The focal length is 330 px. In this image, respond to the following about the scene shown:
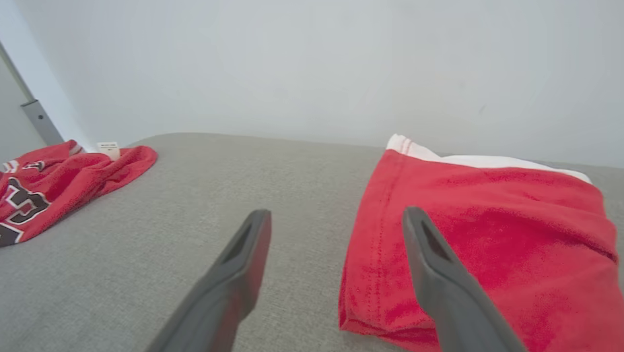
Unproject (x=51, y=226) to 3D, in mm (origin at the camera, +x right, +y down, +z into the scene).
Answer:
(-296, 58, 396)

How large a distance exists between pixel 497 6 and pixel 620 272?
367 millimetres

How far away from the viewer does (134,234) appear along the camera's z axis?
1.107ft

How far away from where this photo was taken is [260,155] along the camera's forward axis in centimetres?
45.5

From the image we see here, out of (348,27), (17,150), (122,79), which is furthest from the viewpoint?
(17,150)

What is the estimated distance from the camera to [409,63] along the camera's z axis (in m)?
0.508

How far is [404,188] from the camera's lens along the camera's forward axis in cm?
22.1

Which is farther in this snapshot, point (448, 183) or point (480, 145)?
point (480, 145)

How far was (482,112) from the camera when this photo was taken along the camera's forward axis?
0.481 meters

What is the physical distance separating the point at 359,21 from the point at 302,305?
44.9 cm

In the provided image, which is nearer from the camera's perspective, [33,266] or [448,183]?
[448,183]

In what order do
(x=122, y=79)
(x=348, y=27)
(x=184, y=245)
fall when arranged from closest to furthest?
(x=184, y=245) < (x=348, y=27) < (x=122, y=79)

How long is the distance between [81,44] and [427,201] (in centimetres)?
101.7

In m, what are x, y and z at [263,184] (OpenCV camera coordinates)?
(-0.053, 0.009, 0.373)

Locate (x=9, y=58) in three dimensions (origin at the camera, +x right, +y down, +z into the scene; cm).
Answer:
(-80.2, -31.0, 95.7)

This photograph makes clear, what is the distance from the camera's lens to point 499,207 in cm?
17.6

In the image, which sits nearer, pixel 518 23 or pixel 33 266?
pixel 33 266

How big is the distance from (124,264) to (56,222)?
16.3 cm

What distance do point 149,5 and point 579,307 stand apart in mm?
848

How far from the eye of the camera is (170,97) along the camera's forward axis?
82.8 centimetres

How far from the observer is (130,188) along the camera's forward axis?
1.431 feet

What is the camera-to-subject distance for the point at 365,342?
18.5 centimetres

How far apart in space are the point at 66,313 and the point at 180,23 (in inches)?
23.72
